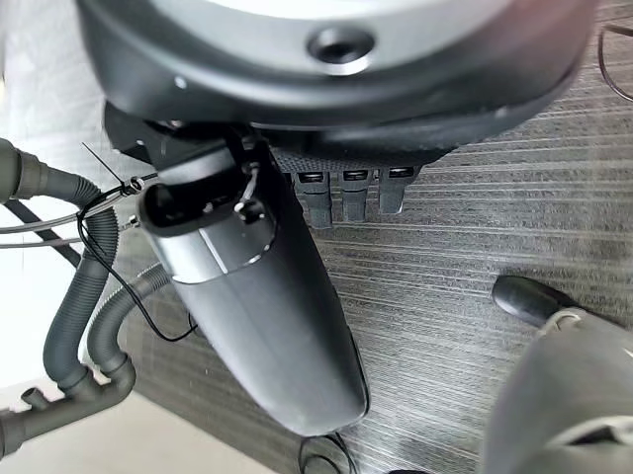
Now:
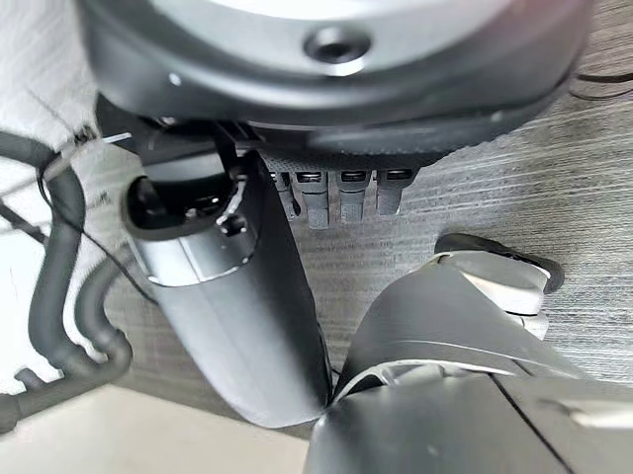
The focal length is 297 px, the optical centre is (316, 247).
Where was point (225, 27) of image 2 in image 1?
on the gripper
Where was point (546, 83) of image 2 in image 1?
on the gripper
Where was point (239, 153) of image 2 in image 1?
on the gripper
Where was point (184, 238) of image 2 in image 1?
moved
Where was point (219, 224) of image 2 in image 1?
moved
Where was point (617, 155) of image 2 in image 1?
out of view
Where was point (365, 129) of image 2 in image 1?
on the gripper
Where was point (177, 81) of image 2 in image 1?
on the gripper
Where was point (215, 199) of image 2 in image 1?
moved
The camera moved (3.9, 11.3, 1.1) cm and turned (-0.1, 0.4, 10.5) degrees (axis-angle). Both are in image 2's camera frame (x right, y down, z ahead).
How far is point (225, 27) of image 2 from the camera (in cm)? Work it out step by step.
Same point in image 1: it moves with the camera, so can't triangulate
Depth ≈ 3.8 cm
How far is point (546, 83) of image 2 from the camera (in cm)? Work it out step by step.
Same point in image 1: it moves with the camera, so can't triangulate
Depth ≈ 4.9 cm
